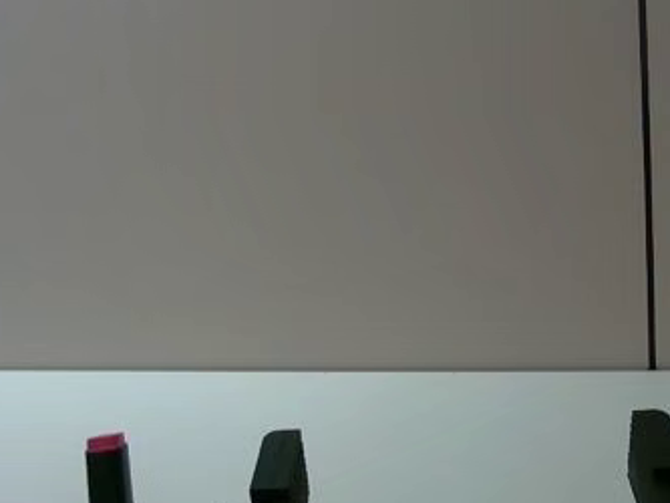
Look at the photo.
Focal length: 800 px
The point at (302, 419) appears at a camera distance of 0.55 m.
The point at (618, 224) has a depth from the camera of 0.47 m.
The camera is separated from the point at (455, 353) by 0.55 m.
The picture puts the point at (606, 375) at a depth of 0.52 m.
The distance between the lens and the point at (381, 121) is 0.49 m.
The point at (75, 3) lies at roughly 0.51 m from the camera.
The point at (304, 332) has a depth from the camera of 0.58 m.
